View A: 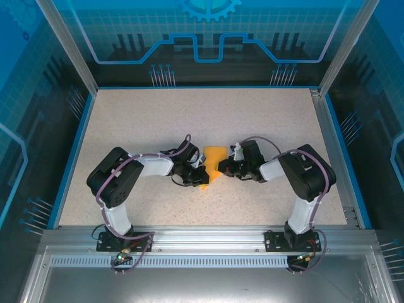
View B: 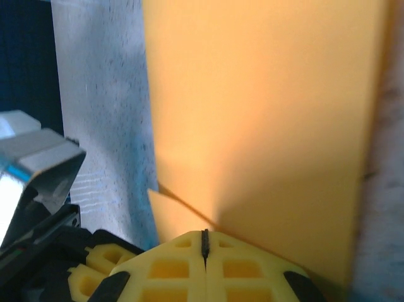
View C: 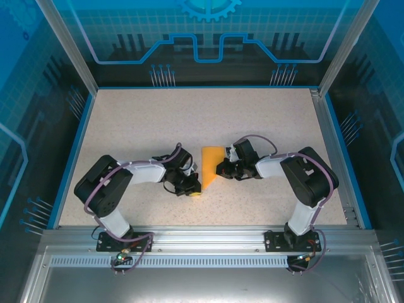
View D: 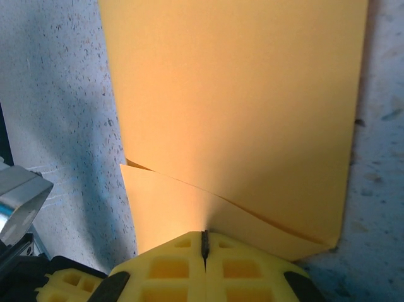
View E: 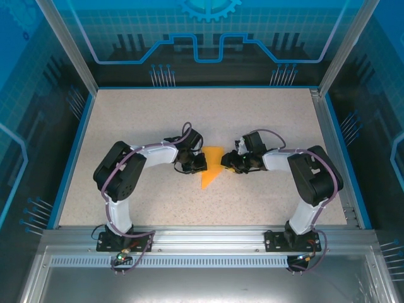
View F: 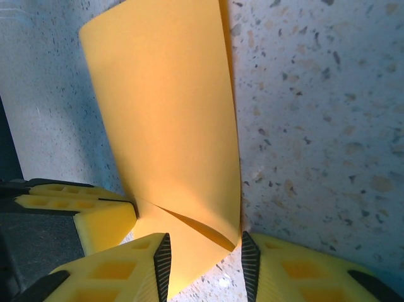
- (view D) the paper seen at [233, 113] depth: 7 centimetres
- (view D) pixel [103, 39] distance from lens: 13 centimetres
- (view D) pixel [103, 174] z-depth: 16 centimetres
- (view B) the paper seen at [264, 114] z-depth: 7 centimetres
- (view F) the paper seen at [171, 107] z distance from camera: 11 centimetres
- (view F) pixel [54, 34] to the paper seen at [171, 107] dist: 16 centimetres
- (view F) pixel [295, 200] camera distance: 8 centimetres
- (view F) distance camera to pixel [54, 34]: 20 centimetres
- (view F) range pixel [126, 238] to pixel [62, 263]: 6 centimetres
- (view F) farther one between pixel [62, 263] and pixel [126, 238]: Pixel [126, 238]
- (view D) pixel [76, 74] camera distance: 16 centimetres
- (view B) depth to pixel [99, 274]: 13 centimetres
